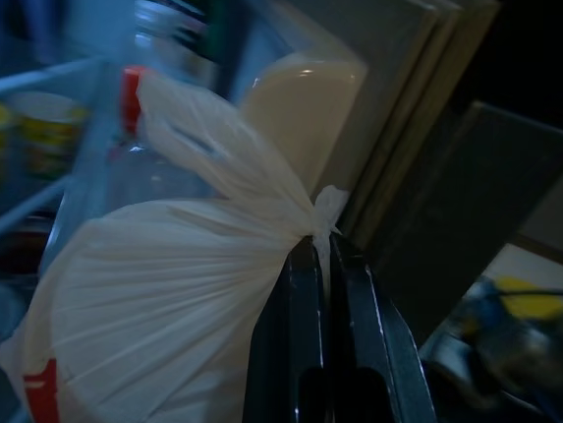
Estimate how far the bag located at (173, 292) lies from the point at (202, 376) in the physical scene. In centimetres, please. Just the number.
Answer:
2.4
camera to the point at (128, 404) longer than camera to the point at (257, 381)? True or false?
Answer:
True
From the camera, how far is the bag located at (173, 292) (centimetres)? Just the number.
Answer:
11.3
